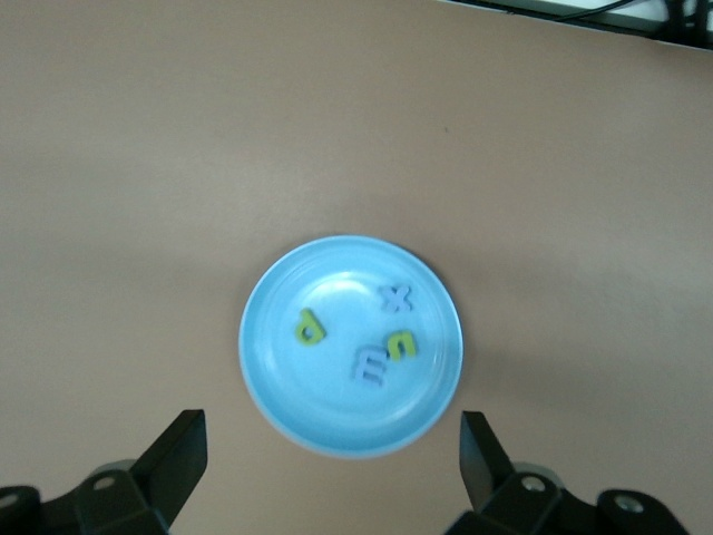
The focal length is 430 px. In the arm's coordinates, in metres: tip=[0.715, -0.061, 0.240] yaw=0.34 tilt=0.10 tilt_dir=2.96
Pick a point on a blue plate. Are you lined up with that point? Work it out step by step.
Blue plate: pixel (350, 346)
Going straight down, the gripper lands at: (371, 329)
Error right in the picture: about -0.021 m
Error up in the picture: about -0.016 m
Picture right, in the arm's axes = (cos(yaw), sin(yaw)) = (cos(0.34), sin(0.34)) = (0.943, 0.333)
Picture up, in the arm's axes = (-sin(yaw), cos(yaw)) = (-0.333, 0.943)
Move = error right * picture right + error up * picture up = -0.021 * (0.943, 0.333) + (-0.016) * (-0.333, 0.943) = (-0.014, -0.022) m
Goal = tip + move = (0.715, -0.061) + (-0.014, -0.022) = (0.701, -0.083) m
Length of the move = sqrt((-0.014)^2 + (-0.022)^2) = 0.026 m
Lined up (within 0.02 m)? 0.026 >= 0.02, so no
